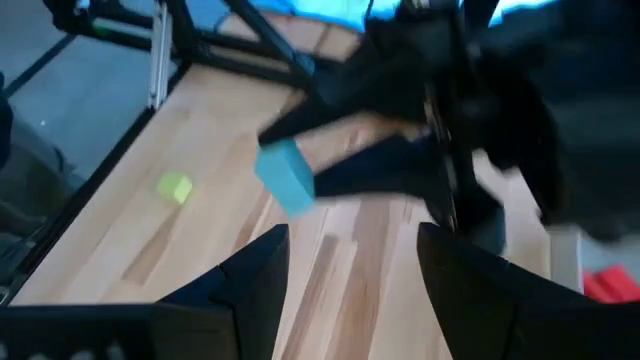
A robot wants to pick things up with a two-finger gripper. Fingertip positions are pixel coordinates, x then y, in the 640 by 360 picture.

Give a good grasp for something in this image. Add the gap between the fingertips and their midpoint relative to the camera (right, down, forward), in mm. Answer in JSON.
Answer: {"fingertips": [[154, 188], [196, 191]], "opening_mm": 58, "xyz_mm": [-203, 14, 434]}

